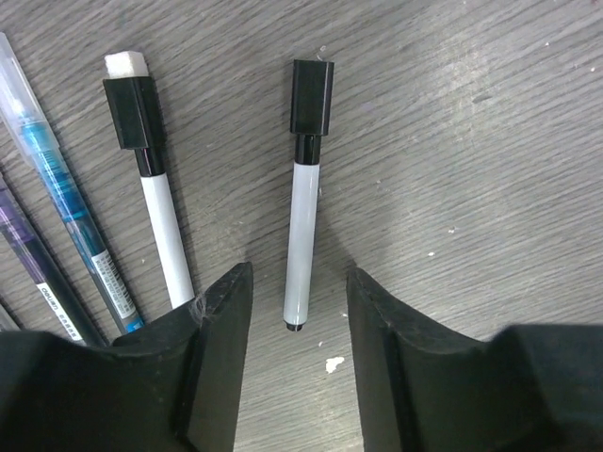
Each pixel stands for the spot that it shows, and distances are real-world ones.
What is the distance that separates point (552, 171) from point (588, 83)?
0.099ft

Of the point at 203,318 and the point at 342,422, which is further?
the point at 342,422

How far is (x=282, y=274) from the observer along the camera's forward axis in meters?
0.153

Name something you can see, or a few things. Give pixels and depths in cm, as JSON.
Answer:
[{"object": "black pen cap", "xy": [311, 97], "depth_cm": 11.7}, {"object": "light blue pen", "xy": [66, 202], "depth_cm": 13.7}, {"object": "white pen", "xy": [301, 245], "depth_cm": 14.0}]

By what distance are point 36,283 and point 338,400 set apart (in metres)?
0.143

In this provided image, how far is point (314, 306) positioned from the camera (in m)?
0.158

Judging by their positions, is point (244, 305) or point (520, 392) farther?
point (244, 305)

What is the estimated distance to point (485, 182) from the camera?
135mm

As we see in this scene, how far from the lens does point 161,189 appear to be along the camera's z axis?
5.28 inches

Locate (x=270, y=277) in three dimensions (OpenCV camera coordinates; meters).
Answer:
(-0.013, 0.021, 0.154)

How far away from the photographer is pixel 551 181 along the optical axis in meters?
0.133

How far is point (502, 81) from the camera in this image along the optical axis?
0.122 metres

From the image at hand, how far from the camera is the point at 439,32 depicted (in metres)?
0.118

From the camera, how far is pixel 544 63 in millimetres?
119

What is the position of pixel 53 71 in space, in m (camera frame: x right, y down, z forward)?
(-0.087, -0.055, 0.128)

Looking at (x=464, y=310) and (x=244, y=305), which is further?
(x=464, y=310)

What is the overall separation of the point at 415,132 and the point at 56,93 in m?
0.129

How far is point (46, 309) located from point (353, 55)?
170mm
